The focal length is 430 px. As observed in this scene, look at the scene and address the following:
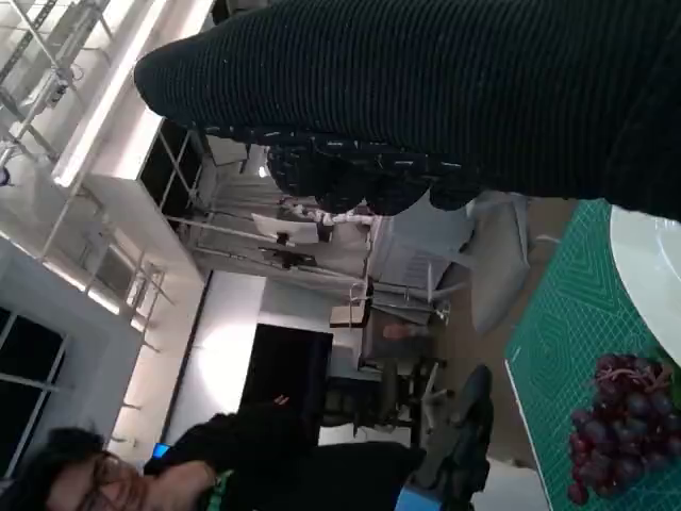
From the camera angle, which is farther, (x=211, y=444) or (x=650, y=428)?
(x=211, y=444)

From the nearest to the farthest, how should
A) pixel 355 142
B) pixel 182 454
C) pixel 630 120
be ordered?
1. pixel 630 120
2. pixel 355 142
3. pixel 182 454

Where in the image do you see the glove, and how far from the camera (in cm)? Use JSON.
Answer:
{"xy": [447, 96], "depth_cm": 7.3}

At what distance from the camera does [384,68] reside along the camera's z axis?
0.08 m

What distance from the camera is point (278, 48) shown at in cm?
8.5

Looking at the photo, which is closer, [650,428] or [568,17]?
[568,17]

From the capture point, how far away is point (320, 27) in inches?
3.20

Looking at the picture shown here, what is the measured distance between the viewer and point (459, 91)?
0.236 ft

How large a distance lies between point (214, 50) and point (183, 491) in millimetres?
736

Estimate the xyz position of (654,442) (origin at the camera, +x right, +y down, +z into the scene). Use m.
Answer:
(0.256, 0.153, 0.347)

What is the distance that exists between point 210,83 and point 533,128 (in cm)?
6.5

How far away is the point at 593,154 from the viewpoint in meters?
0.07

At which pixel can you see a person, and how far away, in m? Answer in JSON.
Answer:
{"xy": [64, 468], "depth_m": 0.657}

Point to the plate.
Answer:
(654, 277)

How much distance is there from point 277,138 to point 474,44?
0.04 metres

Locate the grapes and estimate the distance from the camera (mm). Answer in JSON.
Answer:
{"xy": [612, 427], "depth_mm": 379}

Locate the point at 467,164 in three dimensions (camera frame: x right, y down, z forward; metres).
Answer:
(0.023, -0.016, 0.077)

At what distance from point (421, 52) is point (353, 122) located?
17 mm

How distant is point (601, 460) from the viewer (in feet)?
1.27

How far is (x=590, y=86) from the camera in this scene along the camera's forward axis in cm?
6.2

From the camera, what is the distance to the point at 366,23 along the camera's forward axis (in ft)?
0.26
